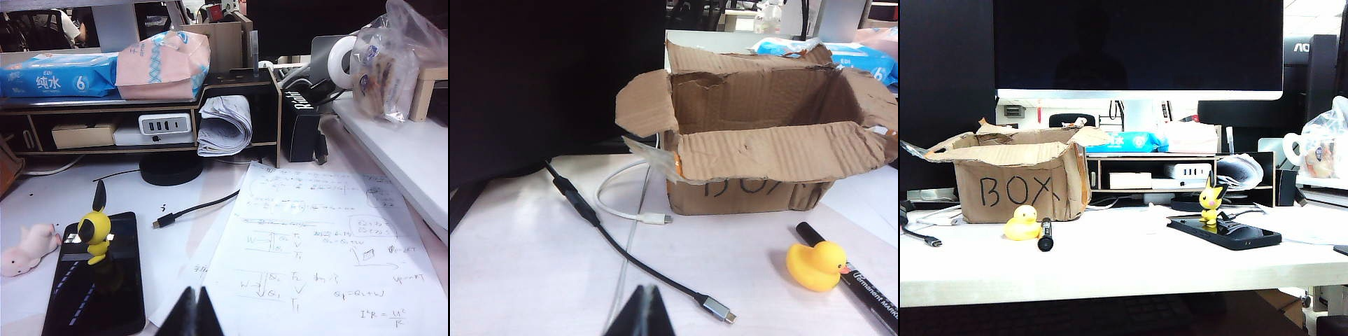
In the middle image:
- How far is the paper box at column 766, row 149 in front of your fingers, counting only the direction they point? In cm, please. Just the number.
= 17.5
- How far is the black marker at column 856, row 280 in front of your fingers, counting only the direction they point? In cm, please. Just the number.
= 13.7
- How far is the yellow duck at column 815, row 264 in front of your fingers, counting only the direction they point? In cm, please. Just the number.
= 14.0
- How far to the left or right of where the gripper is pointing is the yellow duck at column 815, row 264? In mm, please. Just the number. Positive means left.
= -126
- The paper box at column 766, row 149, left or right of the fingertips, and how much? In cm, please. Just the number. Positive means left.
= -7.9
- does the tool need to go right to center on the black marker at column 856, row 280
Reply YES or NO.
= YES.
